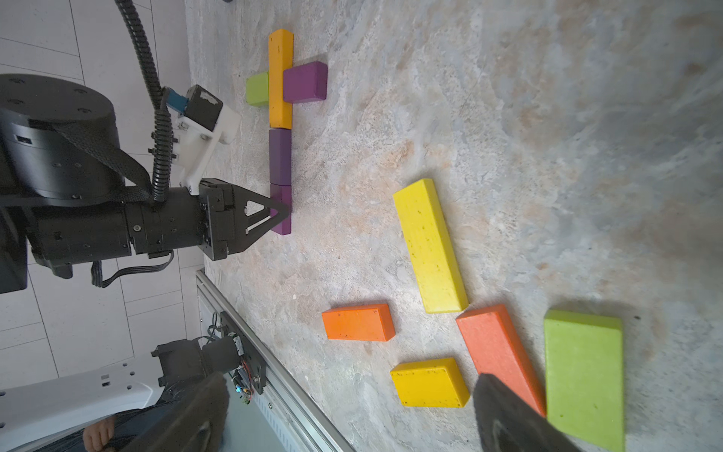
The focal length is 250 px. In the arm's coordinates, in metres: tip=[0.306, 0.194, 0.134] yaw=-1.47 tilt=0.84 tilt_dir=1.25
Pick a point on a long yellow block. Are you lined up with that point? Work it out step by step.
Long yellow block: pixel (425, 231)
Going straight down, the gripper lands at: (475, 296)
Gap right in the picture: about -0.032 m
Gap up in the picture: about 0.042 m
Picture right, in the arm's axes = (cos(yaw), sin(yaw)) = (cos(-1.47), sin(-1.47)) = (0.101, -0.995)
Picture up, in the arm's axes = (-sin(yaw), cos(yaw)) = (0.995, 0.101)
Move = gap right * picture right + gap up * picture up = -0.032 * (0.101, -0.995) + 0.042 * (0.995, 0.101) = (0.039, 0.036) m
New position = tip + move = (0.306, 0.194) + (0.039, 0.036) = (0.345, 0.230) m
Distance to move = sqrt(0.039^2 + 0.036^2) = 0.053 m
Lined up (within 0.02 m)? 0.053 >= 0.02, so no
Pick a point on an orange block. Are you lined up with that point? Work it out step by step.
Orange block: pixel (352, 322)
Going straight down, the gripper lands at: (475, 296)
Gap right in the picture: about -0.110 m
Gap up in the picture: about -0.052 m
Picture right, in the arm's axes = (cos(yaw), sin(yaw)) = (cos(-1.47), sin(-1.47)) = (0.101, -0.995)
Picture up, in the arm's axes = (-sin(yaw), cos(yaw)) = (0.995, 0.101)
Move = gap right * picture right + gap up * picture up = -0.110 * (0.101, -0.995) + (-0.052) * (0.995, 0.101) = (-0.063, 0.104) m
New position = tip + move = (0.306, 0.194) + (-0.063, 0.104) = (0.243, 0.298) m
Distance to move = sqrt((-0.063)^2 + 0.104^2) = 0.122 m
Lined up (within 0.02 m)? 0.122 >= 0.02, so no
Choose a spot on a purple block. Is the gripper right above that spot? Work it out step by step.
Purple block: pixel (305, 79)
Going straight down, the gripper lands at: (475, 296)
Gap right in the picture: about -0.171 m
Gap up in the picture: about 0.175 m
Picture right, in the arm's axes = (cos(yaw), sin(yaw)) = (cos(-1.47), sin(-1.47)) = (0.101, -0.995)
Picture up, in the arm's axes = (-sin(yaw), cos(yaw)) = (0.995, 0.101)
Move = gap right * picture right + gap up * picture up = -0.171 * (0.101, -0.995) + 0.175 * (0.995, 0.101) = (0.157, 0.188) m
New position = tip + move = (0.306, 0.194) + (0.157, 0.188) = (0.463, 0.382) m
Distance to move = sqrt(0.157^2 + 0.188^2) = 0.245 m
Lined up (within 0.02 m)? 0.245 >= 0.02, so no
